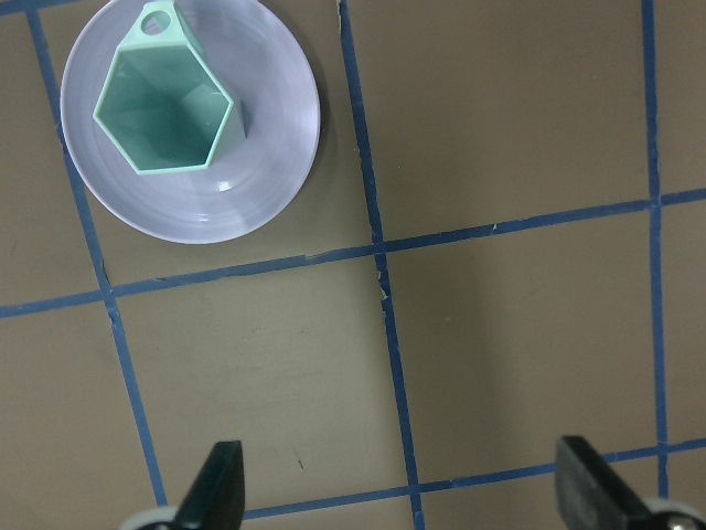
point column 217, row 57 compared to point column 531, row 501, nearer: Point column 217, row 57.
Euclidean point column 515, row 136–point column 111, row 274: 15 inches.
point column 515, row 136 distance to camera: 17 inches.
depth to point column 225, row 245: 18 inches.
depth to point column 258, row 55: 16 inches.
